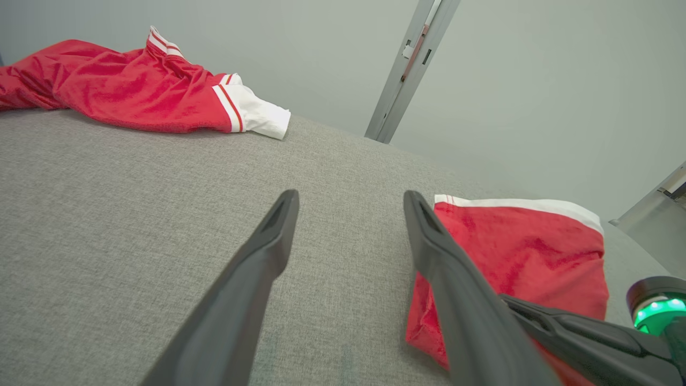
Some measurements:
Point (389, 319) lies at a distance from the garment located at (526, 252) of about 12 centimeters.
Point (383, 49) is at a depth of 60 centimeters.
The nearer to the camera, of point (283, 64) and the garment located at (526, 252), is the garment located at (526, 252).
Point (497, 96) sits 67 centimeters from the camera.
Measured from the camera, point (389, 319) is 19 centimeters away.
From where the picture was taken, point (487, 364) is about 5 centimeters away.
